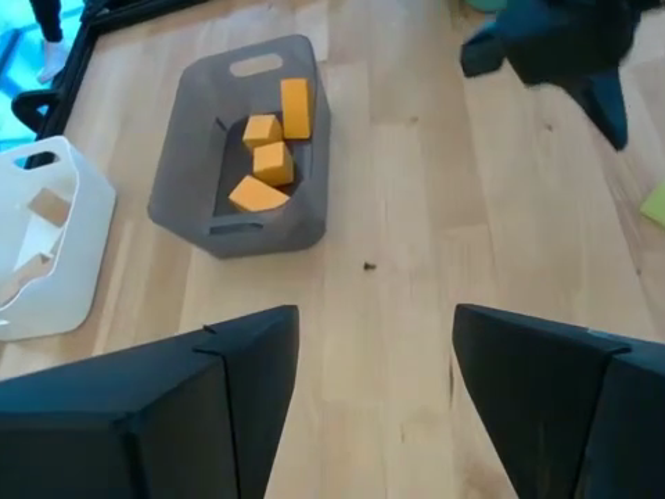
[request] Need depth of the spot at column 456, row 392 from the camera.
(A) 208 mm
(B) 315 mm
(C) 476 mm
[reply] (B) 315 mm
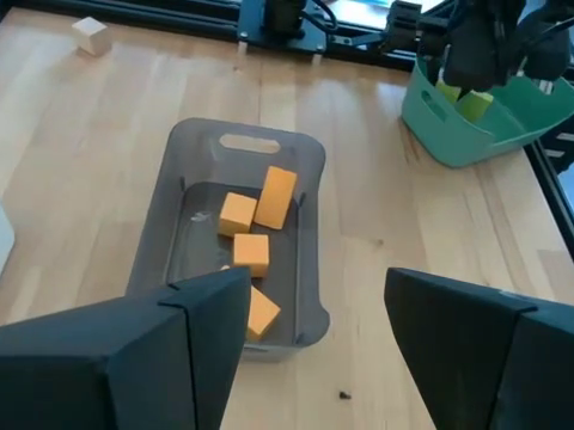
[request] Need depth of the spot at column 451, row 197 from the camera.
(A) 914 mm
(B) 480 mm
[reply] (B) 480 mm
